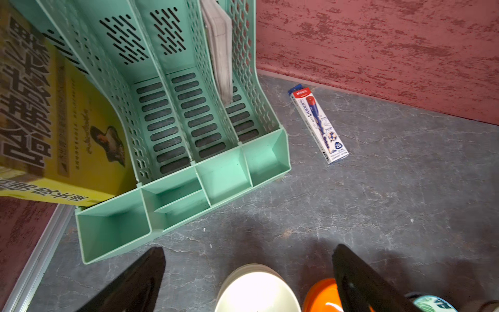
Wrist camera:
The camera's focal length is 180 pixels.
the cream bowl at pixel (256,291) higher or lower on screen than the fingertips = lower
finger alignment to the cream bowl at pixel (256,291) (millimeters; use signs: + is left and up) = -12, -198
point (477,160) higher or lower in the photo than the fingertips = higher
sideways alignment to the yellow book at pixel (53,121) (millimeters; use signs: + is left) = +202
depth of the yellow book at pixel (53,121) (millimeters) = 182
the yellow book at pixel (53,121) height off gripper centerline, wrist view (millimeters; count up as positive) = +34
